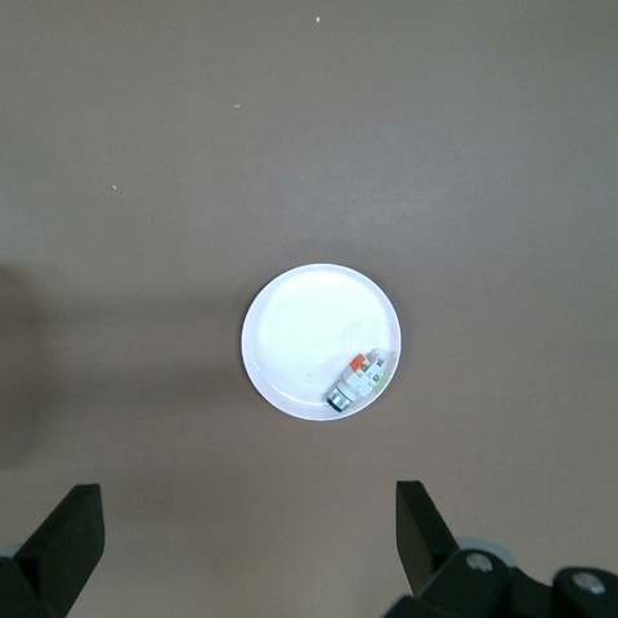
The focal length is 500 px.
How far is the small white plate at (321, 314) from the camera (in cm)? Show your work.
True size ≈ 18.4 cm
Edge pixels: (242, 342), (401, 342)
Apparent size = 401 − 242 = 159 px
Distance = focal length × true size ÷ apparent size = 500 × 18.4 ÷ 159 = 57.9 cm
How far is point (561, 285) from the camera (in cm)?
58.3
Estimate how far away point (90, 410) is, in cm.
60.5
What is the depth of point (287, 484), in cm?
61.6
